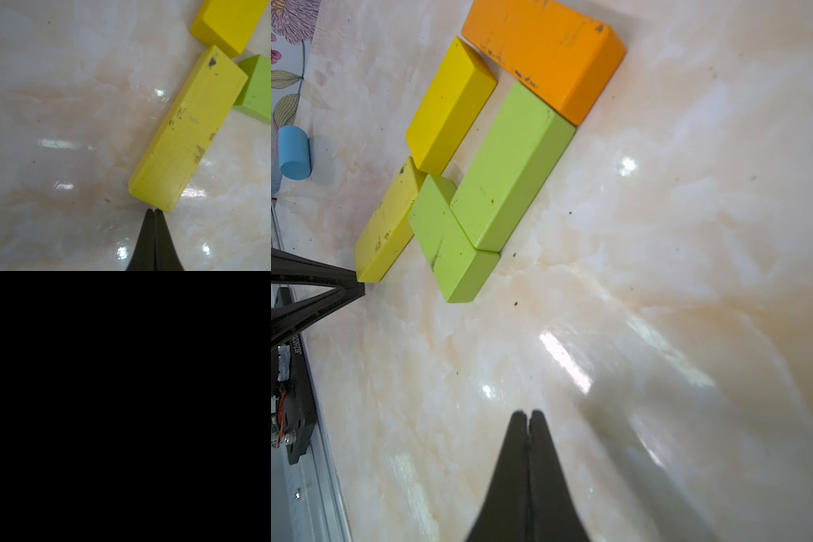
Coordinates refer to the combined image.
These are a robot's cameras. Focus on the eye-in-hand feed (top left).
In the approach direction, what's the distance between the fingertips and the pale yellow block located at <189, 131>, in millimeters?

13 mm

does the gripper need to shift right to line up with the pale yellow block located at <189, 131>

yes

